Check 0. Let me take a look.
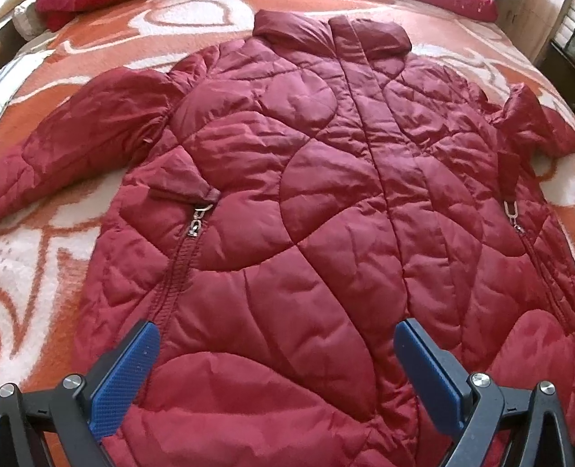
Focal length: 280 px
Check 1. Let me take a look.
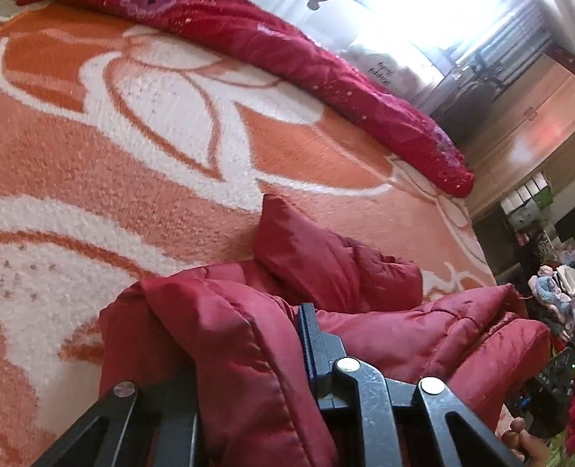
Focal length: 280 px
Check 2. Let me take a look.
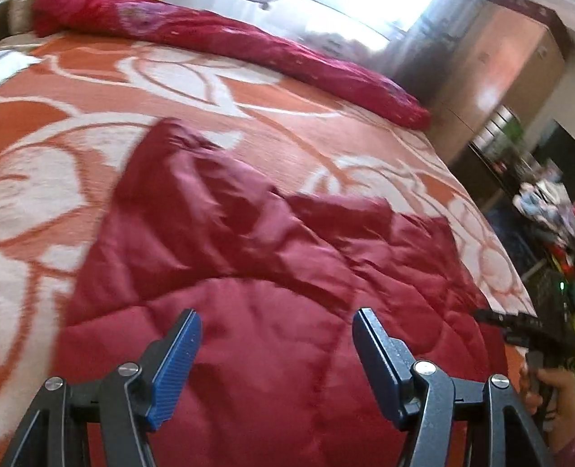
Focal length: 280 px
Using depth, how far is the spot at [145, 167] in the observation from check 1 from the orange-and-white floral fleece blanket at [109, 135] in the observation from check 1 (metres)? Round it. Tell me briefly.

Just about 0.07 meters.

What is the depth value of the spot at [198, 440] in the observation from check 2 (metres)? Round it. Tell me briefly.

Roughly 0.11 meters.

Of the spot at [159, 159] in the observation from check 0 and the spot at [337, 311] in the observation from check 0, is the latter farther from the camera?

Nope

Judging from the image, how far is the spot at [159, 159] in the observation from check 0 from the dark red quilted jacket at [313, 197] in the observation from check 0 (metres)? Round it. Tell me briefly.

Looks like 0.15 meters.

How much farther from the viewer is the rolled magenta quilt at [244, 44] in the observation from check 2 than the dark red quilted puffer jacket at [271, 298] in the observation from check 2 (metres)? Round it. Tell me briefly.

Looks like 0.62 meters.

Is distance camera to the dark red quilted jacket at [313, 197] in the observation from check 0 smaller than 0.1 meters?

Nope

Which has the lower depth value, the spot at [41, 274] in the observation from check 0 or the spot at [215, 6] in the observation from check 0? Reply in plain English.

Should be the spot at [41, 274] in the observation from check 0.

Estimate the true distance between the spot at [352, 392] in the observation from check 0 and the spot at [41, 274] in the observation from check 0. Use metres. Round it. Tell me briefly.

Just about 0.30 meters.

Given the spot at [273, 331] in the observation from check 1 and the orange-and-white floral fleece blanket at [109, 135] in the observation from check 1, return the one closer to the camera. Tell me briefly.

Closer: the spot at [273, 331] in the observation from check 1

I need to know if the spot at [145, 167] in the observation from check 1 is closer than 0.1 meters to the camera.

Nope

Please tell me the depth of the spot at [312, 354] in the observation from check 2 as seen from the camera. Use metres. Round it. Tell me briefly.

Depth: 0.16 meters.

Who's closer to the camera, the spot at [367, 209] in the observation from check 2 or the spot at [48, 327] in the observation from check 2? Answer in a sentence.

The spot at [48, 327] in the observation from check 2 sits closer.

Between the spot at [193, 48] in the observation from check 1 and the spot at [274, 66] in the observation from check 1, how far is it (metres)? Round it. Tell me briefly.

Roughly 0.21 meters in a straight line.

